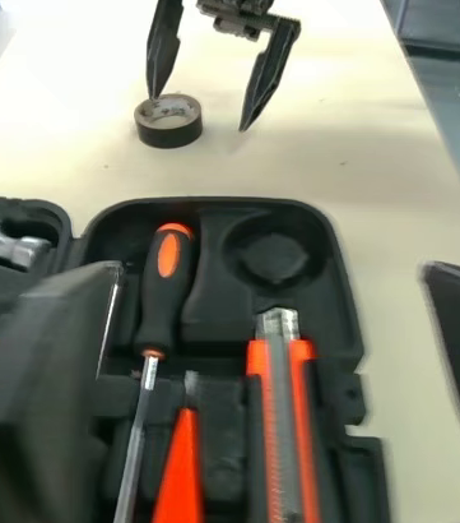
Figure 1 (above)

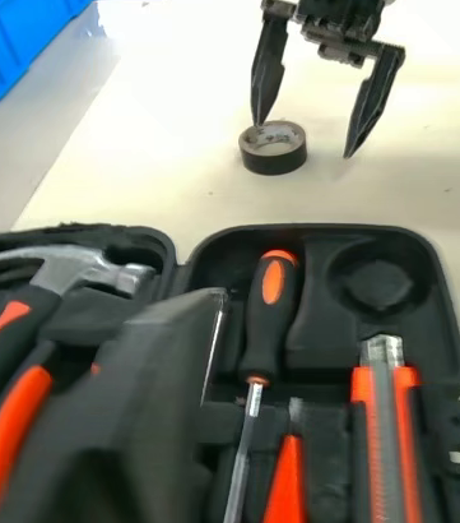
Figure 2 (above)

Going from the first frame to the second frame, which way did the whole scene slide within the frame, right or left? right
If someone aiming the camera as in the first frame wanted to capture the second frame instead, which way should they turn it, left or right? left
